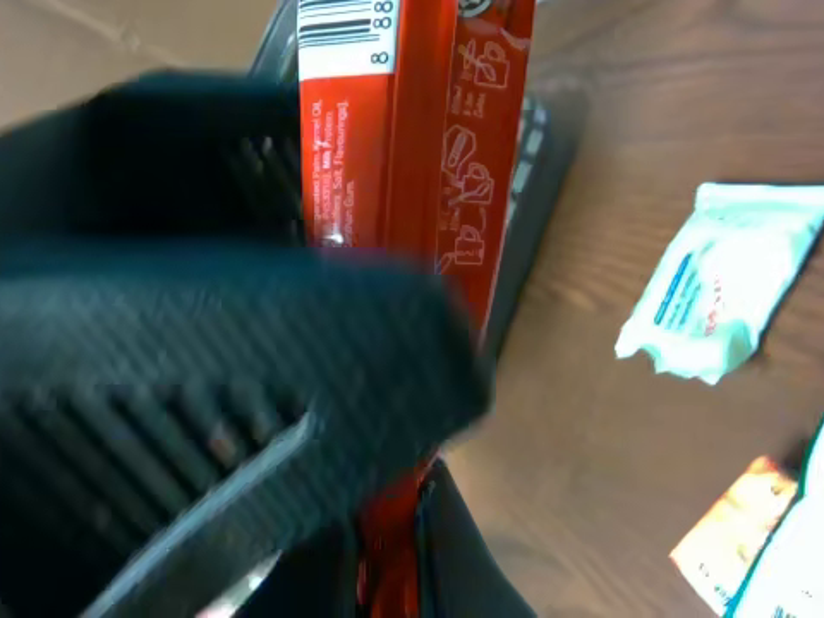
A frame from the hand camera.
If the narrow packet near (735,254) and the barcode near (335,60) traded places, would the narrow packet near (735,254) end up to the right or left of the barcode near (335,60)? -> Left.
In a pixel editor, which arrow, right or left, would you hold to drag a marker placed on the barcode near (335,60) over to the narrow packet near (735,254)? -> Right.
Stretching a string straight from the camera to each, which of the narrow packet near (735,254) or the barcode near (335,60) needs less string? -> The barcode.
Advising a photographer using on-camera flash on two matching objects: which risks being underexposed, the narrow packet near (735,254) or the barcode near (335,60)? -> The narrow packet.
